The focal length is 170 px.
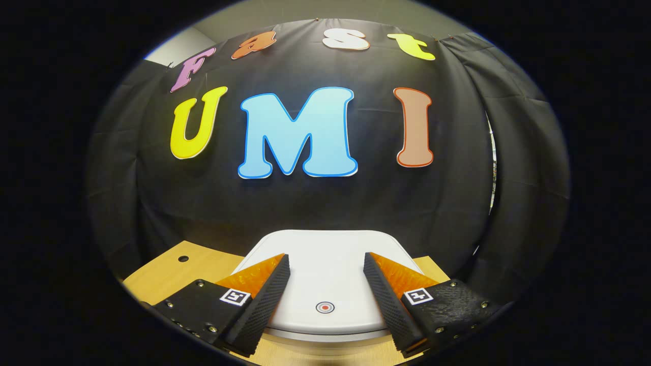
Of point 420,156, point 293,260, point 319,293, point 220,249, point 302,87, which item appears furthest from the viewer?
point 220,249

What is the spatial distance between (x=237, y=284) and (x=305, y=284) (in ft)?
0.237

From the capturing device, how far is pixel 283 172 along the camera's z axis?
43.2 cm

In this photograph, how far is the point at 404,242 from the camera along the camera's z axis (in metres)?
0.537

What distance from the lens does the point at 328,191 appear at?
0.454 m

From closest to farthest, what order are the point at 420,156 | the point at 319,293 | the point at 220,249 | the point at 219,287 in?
the point at 219,287 < the point at 319,293 < the point at 420,156 < the point at 220,249

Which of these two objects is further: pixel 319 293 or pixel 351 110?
pixel 351 110

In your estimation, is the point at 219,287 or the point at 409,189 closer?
the point at 219,287

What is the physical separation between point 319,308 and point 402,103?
0.567m

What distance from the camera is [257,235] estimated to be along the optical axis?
1.626 feet

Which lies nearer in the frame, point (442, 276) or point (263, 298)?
point (263, 298)

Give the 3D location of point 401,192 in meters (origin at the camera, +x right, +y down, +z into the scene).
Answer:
(0.239, 0.015, 0.479)

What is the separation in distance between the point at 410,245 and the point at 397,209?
0.208 m

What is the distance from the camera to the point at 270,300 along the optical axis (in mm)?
80

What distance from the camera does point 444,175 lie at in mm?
471

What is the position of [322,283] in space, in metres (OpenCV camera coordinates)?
(-0.004, 0.106, 0.132)

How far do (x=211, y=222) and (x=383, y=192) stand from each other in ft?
2.054

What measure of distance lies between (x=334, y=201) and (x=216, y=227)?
1.505 feet

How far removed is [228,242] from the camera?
51.5 centimetres

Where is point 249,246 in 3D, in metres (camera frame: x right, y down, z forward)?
(-0.282, 0.243, 0.514)

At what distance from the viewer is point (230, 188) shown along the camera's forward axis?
0.454 meters

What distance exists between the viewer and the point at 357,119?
40.9 centimetres

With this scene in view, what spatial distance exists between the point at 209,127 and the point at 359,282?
0.599 metres
